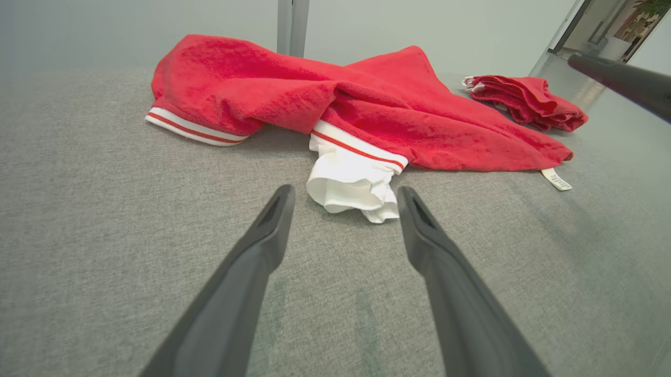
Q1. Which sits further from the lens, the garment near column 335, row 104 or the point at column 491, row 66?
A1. point at column 491, row 66

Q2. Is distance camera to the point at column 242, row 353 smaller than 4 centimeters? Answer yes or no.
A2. No.

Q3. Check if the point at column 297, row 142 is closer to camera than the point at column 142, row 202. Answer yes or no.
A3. No.

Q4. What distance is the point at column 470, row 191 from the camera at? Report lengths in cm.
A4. 22.6

